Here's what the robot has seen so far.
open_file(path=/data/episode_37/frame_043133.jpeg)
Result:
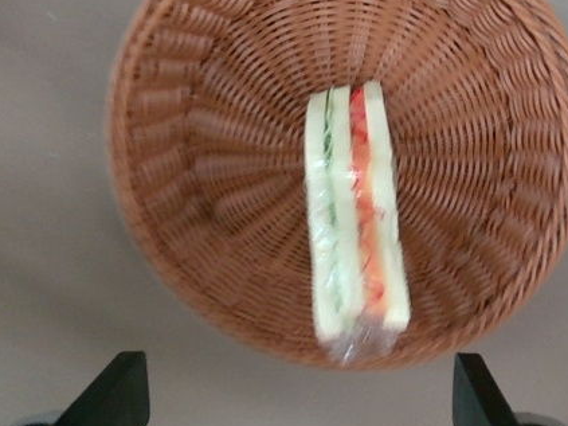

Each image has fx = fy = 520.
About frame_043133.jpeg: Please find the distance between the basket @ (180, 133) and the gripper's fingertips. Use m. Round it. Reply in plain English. The fingertips are 0.23 m from the basket @ (180, 133).
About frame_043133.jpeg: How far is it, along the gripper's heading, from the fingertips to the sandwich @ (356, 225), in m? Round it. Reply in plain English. Close to 0.12 m.
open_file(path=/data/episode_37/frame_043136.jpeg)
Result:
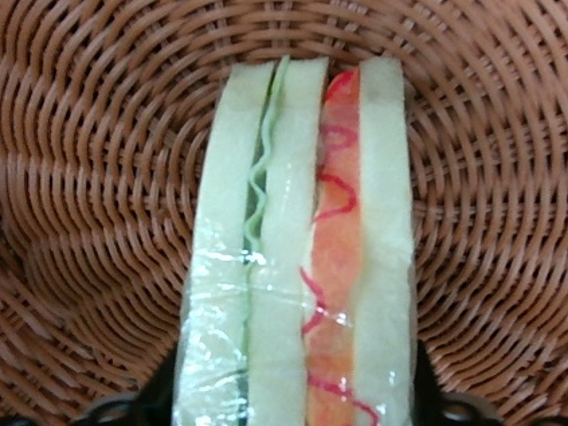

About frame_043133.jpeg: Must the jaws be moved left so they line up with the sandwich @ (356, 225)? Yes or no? No
